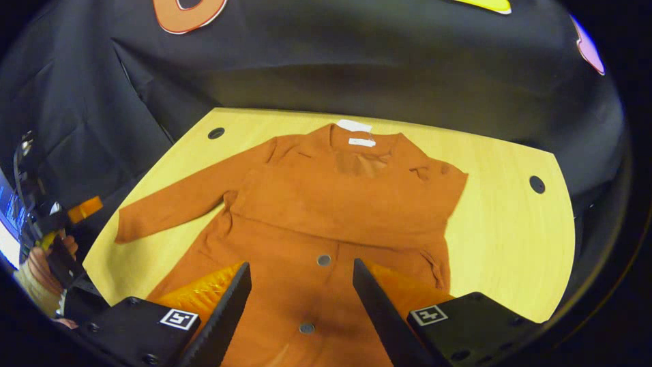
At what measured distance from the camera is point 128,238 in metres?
0.351

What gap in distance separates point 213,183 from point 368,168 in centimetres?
32.8

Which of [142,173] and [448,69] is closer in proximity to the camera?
[448,69]

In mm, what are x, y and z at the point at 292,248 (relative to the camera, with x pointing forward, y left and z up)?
(320, 49, -114)

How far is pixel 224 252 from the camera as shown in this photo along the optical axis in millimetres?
320

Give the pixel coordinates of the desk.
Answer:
[498,224]

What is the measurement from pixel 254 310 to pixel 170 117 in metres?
0.815

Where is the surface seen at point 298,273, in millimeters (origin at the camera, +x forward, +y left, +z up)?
(289, 36, -146)

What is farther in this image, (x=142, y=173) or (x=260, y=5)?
(x=142, y=173)

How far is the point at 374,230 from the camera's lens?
31.6 cm

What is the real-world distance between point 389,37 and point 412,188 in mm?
305

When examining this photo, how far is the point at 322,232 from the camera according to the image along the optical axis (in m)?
0.327

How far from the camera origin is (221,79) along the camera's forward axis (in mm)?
493

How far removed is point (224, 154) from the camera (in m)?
0.517

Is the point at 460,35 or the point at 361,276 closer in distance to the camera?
the point at 361,276

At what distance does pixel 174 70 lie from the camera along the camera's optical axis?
472mm

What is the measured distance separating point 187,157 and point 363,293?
60.8 cm

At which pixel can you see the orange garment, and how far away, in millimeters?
[327,203], 358 millimeters

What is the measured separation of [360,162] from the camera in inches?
17.09
